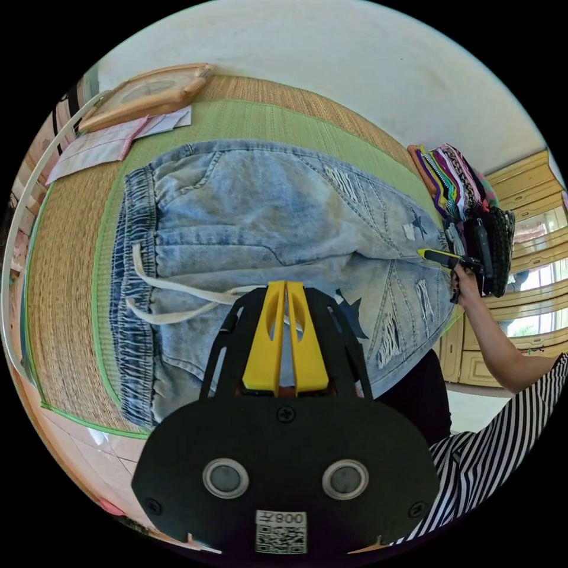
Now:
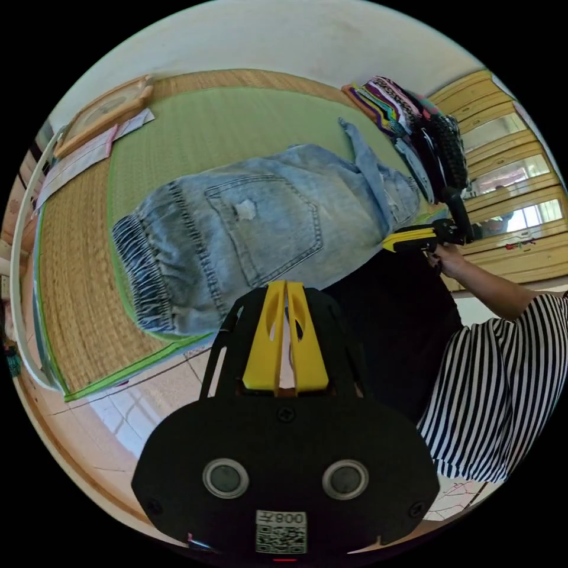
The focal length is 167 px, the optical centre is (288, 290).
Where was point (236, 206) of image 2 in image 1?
hidden
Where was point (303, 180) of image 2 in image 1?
[349, 293]
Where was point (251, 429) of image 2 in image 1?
on the gripper
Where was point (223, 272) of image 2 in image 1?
hidden
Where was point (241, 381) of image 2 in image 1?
on the gripper
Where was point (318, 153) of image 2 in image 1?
[377, 251]
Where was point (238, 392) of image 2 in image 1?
on the gripper
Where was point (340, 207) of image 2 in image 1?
[377, 334]
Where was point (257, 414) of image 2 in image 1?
on the gripper
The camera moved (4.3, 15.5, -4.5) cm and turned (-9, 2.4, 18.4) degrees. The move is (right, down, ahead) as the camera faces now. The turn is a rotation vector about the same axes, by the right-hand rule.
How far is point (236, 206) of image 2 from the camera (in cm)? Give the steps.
Same point in image 1: hidden, so can't triangulate
Estimated depth ~ 23.4 cm
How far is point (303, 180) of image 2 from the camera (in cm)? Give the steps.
Same point in image 1: (349, 293)
Lens distortion: too large to triangulate
Estimated depth ~ 28.6 cm
